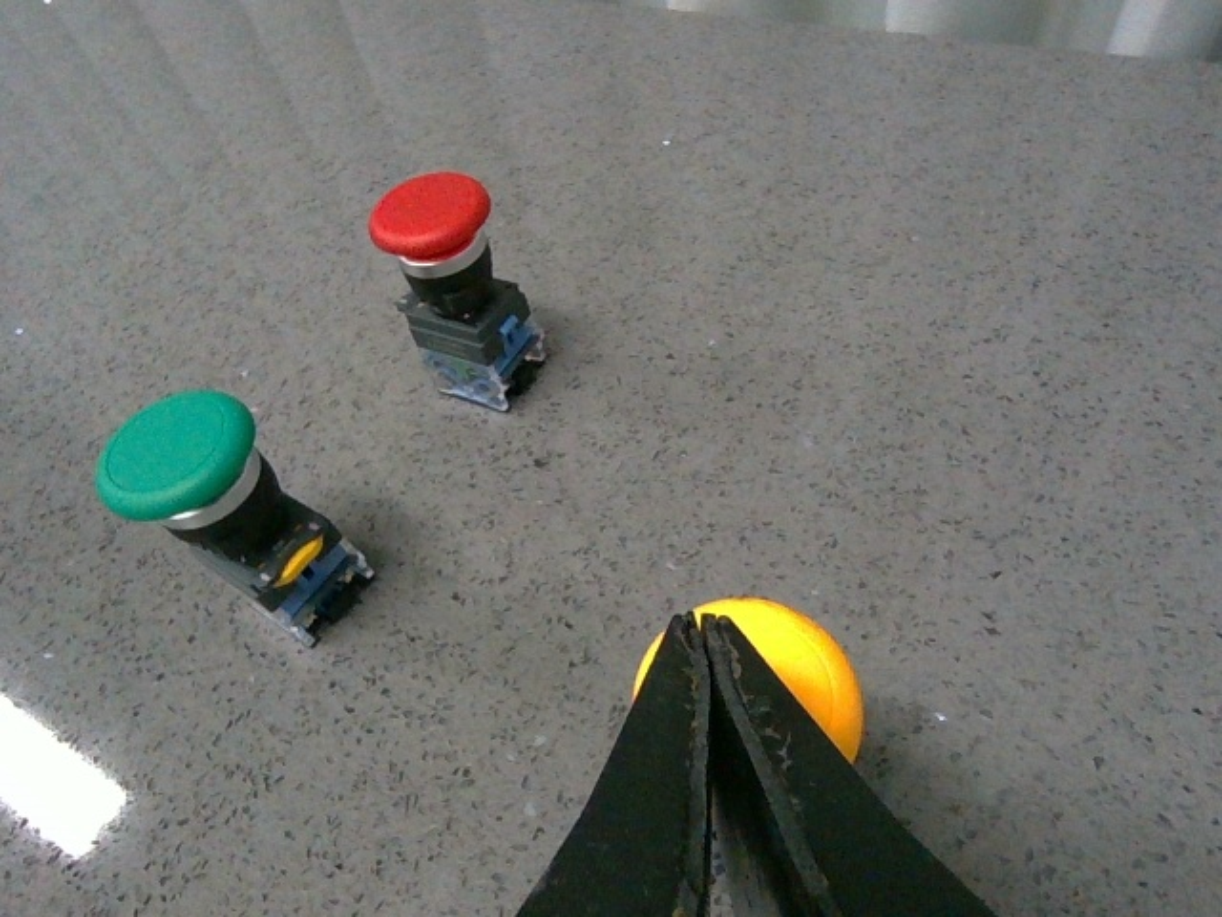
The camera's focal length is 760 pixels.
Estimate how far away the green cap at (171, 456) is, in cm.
17.9
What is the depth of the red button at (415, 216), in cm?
24.2
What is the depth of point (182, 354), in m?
0.332
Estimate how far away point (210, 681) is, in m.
0.231
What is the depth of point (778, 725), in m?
0.076
